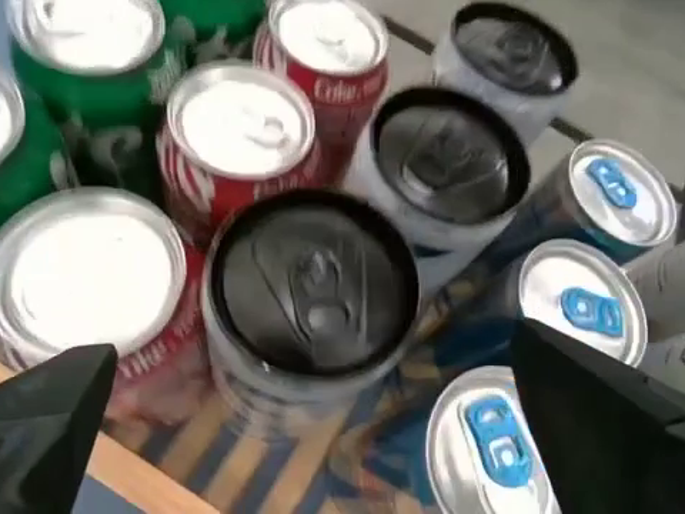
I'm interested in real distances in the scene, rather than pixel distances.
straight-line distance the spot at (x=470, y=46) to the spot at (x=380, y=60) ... 4 centimeters
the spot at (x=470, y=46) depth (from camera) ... 18 centimeters
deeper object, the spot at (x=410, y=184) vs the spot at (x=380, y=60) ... The spot at (x=380, y=60)
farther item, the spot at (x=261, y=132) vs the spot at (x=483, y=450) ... The spot at (x=261, y=132)
